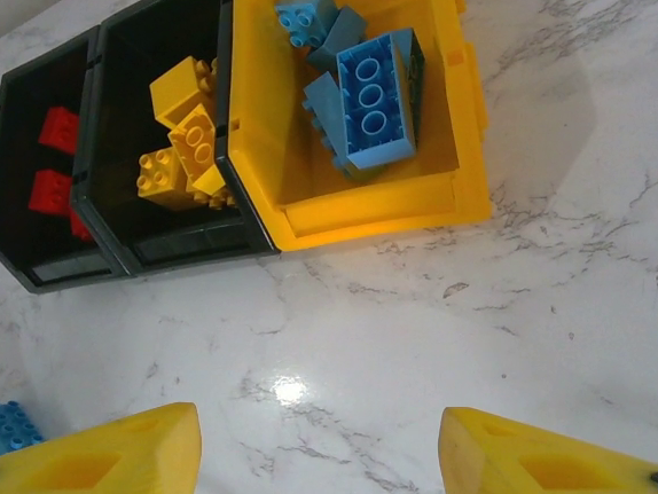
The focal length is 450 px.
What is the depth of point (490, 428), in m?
0.080
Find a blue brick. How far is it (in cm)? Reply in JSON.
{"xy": [346, 33], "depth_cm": 28.0}
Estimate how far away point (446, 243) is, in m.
0.253
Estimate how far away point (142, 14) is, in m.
0.306
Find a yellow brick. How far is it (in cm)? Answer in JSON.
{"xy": [186, 87], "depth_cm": 29.5}
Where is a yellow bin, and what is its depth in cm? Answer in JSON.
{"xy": [308, 205], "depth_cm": 24.6}
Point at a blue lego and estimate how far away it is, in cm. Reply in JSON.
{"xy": [2, 429], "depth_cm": 35.2}
